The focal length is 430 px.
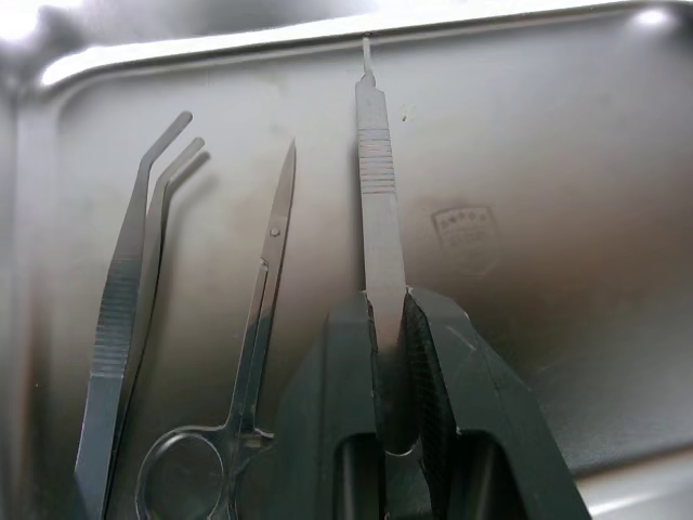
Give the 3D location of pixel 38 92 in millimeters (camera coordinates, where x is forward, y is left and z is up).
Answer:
(154, 113, 61)

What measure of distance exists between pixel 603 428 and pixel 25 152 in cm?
19.4

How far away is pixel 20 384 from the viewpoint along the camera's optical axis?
0.107 m

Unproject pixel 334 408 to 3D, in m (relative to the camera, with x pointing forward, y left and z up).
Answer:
(0.063, 0.002, -0.022)

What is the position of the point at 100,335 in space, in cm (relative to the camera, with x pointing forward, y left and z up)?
(11.4, 6.7, -2.0)

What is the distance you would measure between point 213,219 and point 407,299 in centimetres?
7.1

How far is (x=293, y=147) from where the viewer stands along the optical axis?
0.146m

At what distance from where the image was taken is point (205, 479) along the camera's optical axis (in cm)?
9.7

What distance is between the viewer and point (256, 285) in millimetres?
122

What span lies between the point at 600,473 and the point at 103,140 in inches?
7.01

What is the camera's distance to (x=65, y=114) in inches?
5.92

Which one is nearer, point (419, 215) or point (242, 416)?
point (242, 416)

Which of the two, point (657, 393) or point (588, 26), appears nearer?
point (657, 393)

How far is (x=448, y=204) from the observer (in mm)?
135

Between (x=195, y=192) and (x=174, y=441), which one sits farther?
(x=195, y=192)

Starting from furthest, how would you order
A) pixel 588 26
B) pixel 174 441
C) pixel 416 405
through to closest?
1. pixel 588 26
2. pixel 174 441
3. pixel 416 405

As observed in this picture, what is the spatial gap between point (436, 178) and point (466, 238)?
0.077 feet

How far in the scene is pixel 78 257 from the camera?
12.4cm

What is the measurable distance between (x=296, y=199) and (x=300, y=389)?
0.259 ft

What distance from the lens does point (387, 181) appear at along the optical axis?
0.115 meters

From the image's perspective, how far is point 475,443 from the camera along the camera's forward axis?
2.38 inches

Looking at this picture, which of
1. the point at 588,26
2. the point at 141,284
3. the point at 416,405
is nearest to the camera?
the point at 416,405

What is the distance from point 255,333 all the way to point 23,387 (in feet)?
0.195
